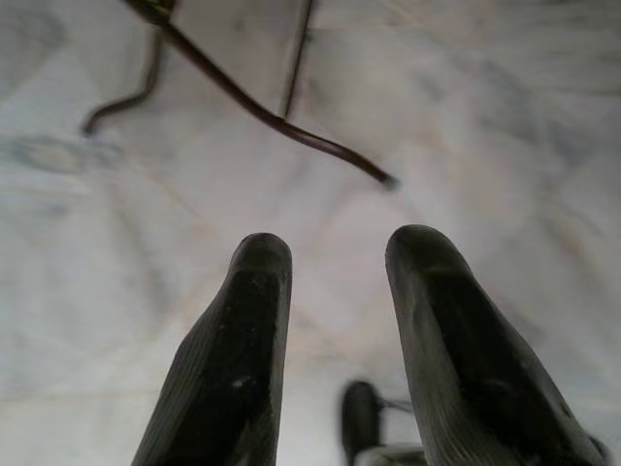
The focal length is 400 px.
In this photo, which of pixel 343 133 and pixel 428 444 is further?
pixel 343 133

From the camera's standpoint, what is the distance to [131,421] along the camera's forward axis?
647 millimetres

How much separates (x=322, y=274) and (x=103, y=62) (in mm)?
663

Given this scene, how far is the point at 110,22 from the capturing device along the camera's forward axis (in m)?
0.868

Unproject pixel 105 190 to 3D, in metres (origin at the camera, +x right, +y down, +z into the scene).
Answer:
(-0.421, -0.090, 0.785)

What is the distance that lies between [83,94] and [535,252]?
97.5 cm

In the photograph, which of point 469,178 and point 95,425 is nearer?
point 95,425

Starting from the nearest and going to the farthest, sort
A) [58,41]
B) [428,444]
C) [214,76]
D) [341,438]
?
[428,444] < [214,76] < [341,438] < [58,41]

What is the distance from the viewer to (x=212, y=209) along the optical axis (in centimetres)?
75.9

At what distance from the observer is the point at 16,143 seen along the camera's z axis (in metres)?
0.816

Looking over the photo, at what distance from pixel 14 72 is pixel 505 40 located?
3.469 ft

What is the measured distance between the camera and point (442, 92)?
799 mm

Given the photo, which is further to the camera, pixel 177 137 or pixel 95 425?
pixel 177 137

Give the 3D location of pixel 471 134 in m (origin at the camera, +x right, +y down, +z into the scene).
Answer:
(0.309, -0.202, 0.786)

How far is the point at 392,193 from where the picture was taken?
0.751 meters

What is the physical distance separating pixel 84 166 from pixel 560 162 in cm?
95.9

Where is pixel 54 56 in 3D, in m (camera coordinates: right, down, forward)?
(-0.572, -0.393, 0.856)

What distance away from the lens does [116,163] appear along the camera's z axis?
79.4cm

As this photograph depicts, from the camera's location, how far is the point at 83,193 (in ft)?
2.580

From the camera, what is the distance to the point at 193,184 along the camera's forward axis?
0.776 meters

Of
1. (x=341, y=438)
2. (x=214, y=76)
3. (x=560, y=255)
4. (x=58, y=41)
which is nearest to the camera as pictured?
(x=214, y=76)

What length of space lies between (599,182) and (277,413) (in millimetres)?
928

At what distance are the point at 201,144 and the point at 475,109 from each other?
0.558 m
